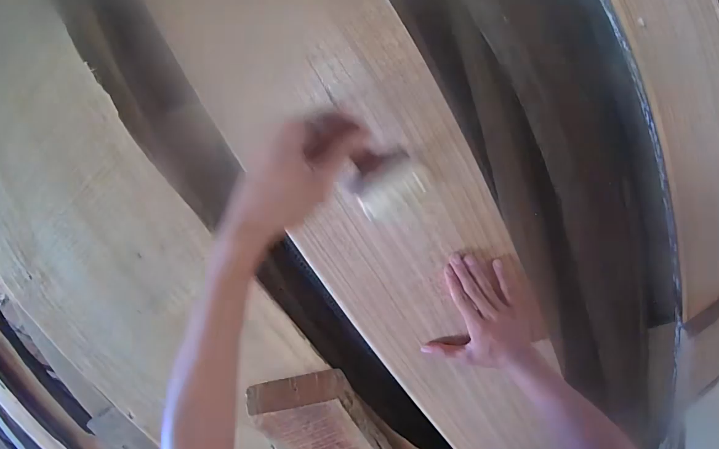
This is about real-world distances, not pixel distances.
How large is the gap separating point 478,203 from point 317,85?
23.4 cm

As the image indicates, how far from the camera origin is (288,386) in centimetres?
56.7

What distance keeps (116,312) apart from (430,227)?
20.03 inches

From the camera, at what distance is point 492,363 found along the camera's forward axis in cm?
46.5

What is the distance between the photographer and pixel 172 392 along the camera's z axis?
26.6 centimetres

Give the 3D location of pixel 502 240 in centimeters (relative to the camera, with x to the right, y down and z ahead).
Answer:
(18.1, 1.8, 46.0)

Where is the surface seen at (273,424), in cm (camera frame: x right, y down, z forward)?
(-14.7, 31.2, 53.8)

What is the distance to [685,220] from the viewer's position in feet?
1.36

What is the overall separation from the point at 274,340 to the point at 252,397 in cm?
11.9

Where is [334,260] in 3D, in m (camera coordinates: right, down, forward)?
(-0.031, 0.044, 0.465)

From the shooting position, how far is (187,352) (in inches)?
10.61

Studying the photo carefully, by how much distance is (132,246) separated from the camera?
1.573ft

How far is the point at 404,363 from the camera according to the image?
51.5 centimetres

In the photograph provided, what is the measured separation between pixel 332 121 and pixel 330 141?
0.053 ft

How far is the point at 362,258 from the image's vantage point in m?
0.47

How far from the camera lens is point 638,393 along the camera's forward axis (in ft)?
2.25
